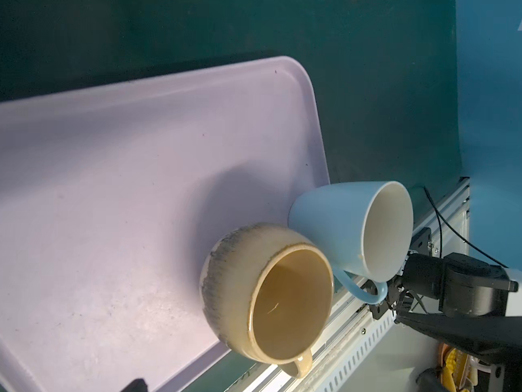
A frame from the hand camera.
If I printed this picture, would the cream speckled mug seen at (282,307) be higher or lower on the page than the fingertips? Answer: Higher
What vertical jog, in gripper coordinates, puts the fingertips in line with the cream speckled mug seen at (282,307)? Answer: 3.2 in down
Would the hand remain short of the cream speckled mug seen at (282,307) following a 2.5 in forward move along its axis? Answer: Yep
